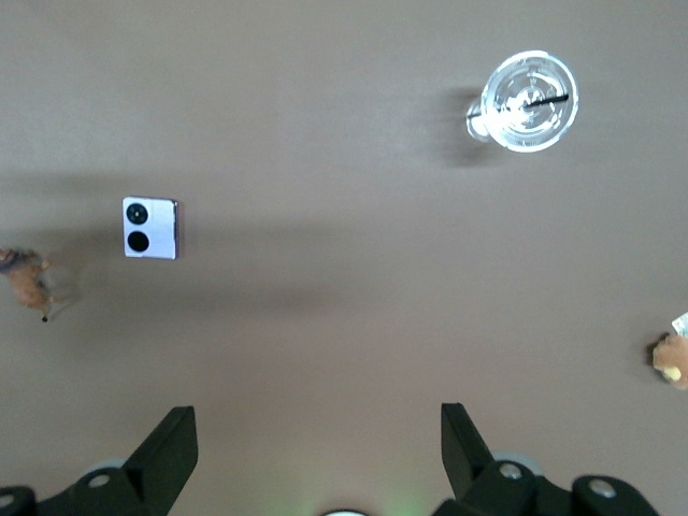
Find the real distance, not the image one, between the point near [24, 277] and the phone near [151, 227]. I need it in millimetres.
Somewhere around 198 mm.
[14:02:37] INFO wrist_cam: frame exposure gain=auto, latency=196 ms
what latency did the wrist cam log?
the wrist cam logged a latency of 196 ms.
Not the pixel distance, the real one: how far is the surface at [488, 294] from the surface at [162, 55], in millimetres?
approx 564 mm
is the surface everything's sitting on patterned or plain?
it's plain, with just some soft shadows and patches of light on it.
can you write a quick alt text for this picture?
a robot gripper's view of a plain surface with a clear glass, a small pale item with two black circles, and two brownish toy-like things at the edges.
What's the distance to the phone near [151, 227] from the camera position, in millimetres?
595 mm, roughly.
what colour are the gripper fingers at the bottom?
black
